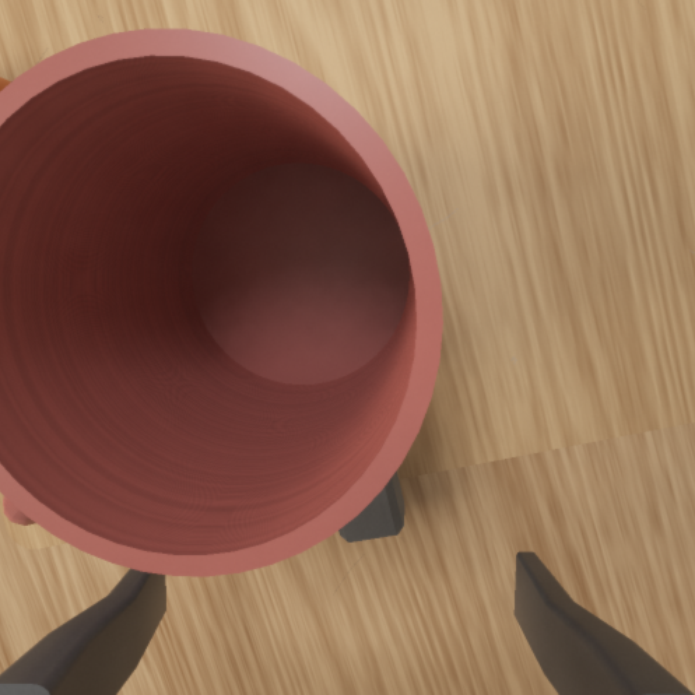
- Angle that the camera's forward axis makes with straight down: 13 deg
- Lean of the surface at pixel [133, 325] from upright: 1 deg
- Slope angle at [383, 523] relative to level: 1 deg
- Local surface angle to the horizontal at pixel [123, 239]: 89 deg
